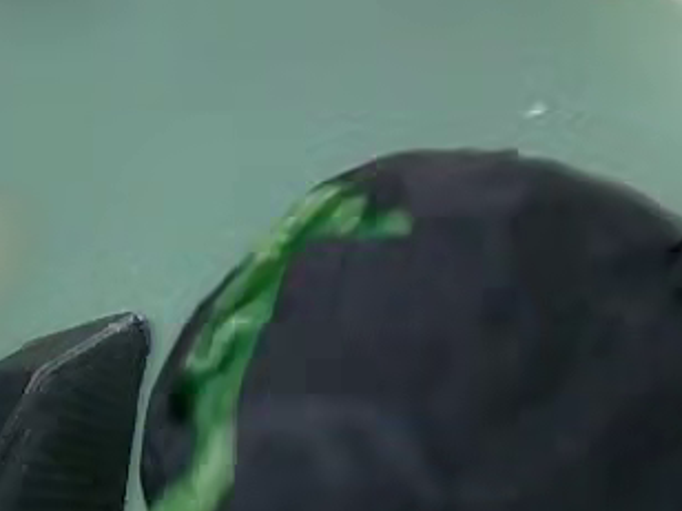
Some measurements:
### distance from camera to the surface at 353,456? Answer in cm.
6.4 cm

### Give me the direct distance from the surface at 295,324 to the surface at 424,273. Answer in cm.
1.1 cm

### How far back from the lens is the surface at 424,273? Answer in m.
0.070 m

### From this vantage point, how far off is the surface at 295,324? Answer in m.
0.071 m

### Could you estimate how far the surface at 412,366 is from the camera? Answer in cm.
6.6 cm

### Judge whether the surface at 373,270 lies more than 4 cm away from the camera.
yes

